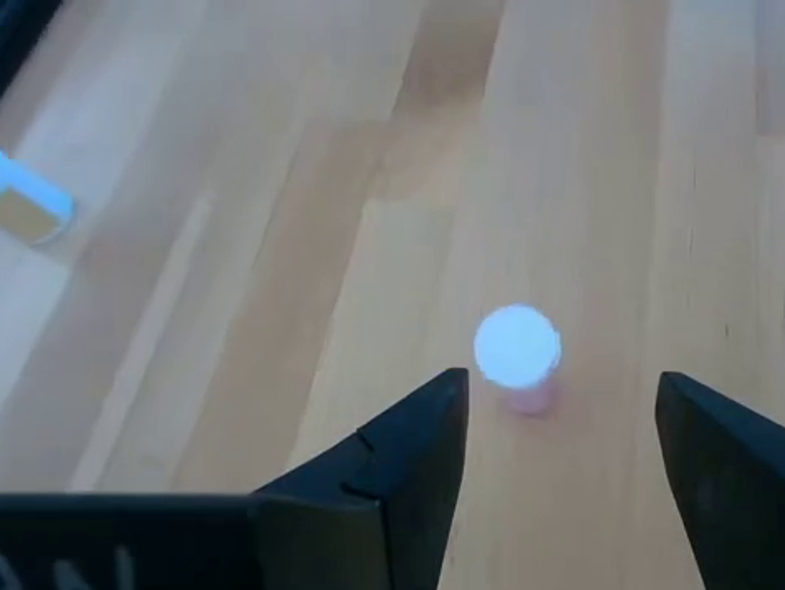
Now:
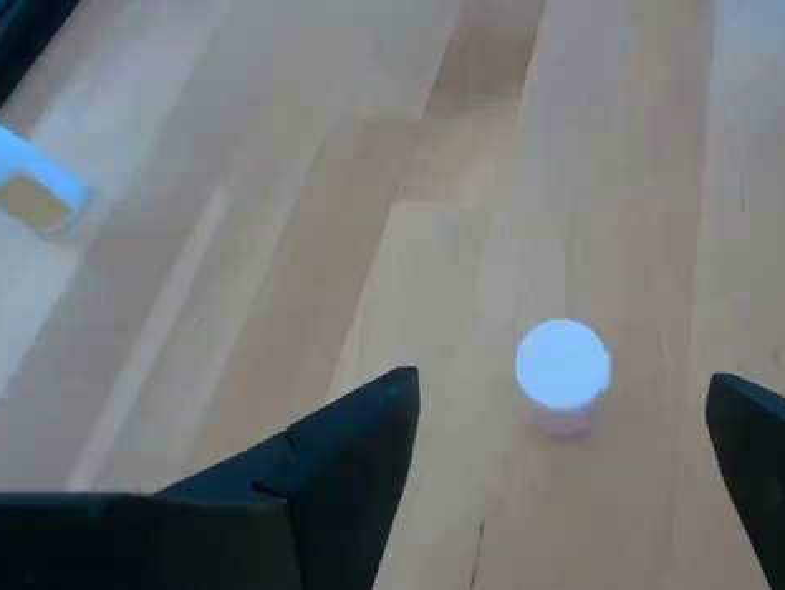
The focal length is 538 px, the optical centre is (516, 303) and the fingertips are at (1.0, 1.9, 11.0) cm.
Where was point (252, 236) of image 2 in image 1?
[234, 240]
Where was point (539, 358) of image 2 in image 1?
[496, 342]
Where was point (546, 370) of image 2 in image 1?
[503, 352]
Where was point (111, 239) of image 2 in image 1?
[101, 249]
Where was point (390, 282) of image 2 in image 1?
[364, 276]
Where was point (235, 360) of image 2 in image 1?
[227, 357]
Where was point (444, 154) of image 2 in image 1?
[412, 153]
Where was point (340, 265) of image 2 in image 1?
[318, 263]
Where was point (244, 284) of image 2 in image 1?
[230, 285]
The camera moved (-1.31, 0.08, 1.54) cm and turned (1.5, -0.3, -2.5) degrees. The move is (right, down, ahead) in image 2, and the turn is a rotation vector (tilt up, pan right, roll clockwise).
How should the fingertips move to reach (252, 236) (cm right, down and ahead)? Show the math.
In image 1: (234, 240)
Lens distortion: small
Without the rotation = (234, 240) rotated by (-1.5, 0.3, 2.5) degrees = (241, 242)
Shift in x = 241 − 252 = -11 px
Pixels from centre = 241 − 516 = -275 px
Depth = (focal length × move right − pixels from centre × move ahead) / shift = (538 × (-1.31) − (-275) × 1.54) / (-11) = (-704.78 − (-423.5)) / (-11) = -281.28 / (-11) = 25.6 cm
Right of the camera = (x − centre x) × depth / focal length = (252 − 516) × 25.6 / 538 = -12.6 cm
Down from the camera = (y − centre y) × depth / focal length = (236 − 303) × 25.6 / 538 = -3.2 cm
Offset = (right, down, depth) − fingertips = (-12.6, -3.2, 25.6) − (1.0, 1.9, 11.0) = (-13.6, -5.1, 14.6) cm
Between the fingers? no
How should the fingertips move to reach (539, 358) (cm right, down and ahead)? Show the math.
In image 1: (496, 342)
Lens distortion: small
Without the rotation = (496, 342) rotated by (-1.5, 0.3, 2.5) degrees = (497, 355)
Shift in x = 497 − 539 = -42 px
Pixels from centre = 497 − 516 = -19 px
Depth = (focal length × move right − pixels from centre × move ahead) / shift = (538 × (-1.31) − (-19) × 1.54) / (-42) = (-704.78 − (-29.26)) / (-42) = -675.52 / (-42) = 16.1 cm
Right of the camera = (x − centre x) × depth / focal length = (539 − 516) × 16.1 / 538 = 0.7 cm
Down from the camera = (y − centre y) × depth / focal length = (358 − 303) × 16.1 / 538 = 1.6 cm
Offset = (right, down, depth) − fingertips = (0.7, 1.6, 16.1) − (1.0, 1.9, 11.0) = (-0.3, -0.3, 5.1) cm
Between the fingers? no
